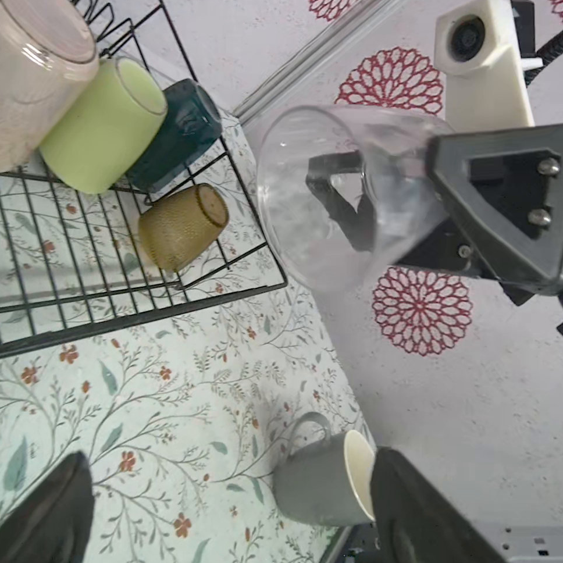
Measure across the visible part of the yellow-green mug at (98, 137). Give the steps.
Real size ~ 12.2 cm
Edges: (65, 183), (148, 72)
Size in pixels = sqrt((148 - 65)**2 + (183 - 72)**2) = 139 px
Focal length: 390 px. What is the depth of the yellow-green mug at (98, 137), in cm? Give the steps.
Distance = focal length * real size / size in pixels = 390 * 12.2 / 139 = 34.2 cm
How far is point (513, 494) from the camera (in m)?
0.645
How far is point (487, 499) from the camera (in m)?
0.666
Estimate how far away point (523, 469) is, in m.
0.640
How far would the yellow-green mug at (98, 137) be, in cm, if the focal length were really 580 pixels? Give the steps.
Distance = focal length * real size / size in pixels = 580 * 12.2 / 139 = 50.9 cm
